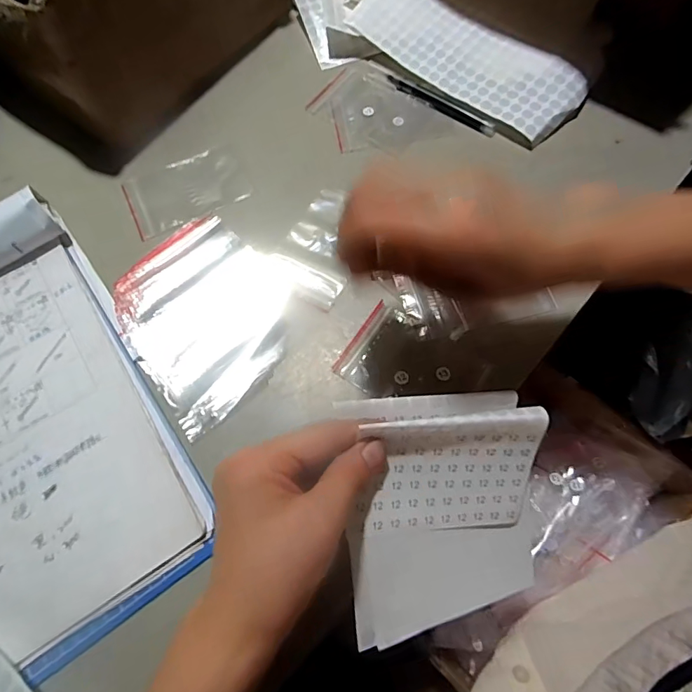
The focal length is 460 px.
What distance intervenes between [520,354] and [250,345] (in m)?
0.20

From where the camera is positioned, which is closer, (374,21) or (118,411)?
(118,411)

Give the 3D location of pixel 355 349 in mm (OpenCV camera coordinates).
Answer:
(7, 3, 339)

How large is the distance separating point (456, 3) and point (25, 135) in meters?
0.43

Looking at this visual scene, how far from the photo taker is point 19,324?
1.134 feet

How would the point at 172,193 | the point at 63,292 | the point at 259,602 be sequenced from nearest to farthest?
1. the point at 259,602
2. the point at 63,292
3. the point at 172,193

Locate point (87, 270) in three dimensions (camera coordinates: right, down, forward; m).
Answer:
(-0.211, -0.061, 0.369)

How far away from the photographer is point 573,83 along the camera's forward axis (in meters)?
0.41

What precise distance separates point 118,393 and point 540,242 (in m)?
0.29

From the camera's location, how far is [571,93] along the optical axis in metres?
0.41

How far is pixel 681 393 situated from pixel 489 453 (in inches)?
21.77

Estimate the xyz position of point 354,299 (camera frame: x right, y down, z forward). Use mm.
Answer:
(6, -36, 353)

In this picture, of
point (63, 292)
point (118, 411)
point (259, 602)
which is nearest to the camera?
point (259, 602)

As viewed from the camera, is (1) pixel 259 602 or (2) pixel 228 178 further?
(2) pixel 228 178

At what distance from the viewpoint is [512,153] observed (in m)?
0.39

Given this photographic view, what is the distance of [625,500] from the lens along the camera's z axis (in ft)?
1.32

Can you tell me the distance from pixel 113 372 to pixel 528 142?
15.26 inches

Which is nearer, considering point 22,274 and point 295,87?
point 22,274

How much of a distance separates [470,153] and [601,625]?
1.245 feet

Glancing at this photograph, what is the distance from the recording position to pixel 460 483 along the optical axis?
0.986 feet

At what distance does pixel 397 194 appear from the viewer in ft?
0.72

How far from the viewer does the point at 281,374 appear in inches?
13.22

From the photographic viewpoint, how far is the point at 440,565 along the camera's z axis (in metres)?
0.30
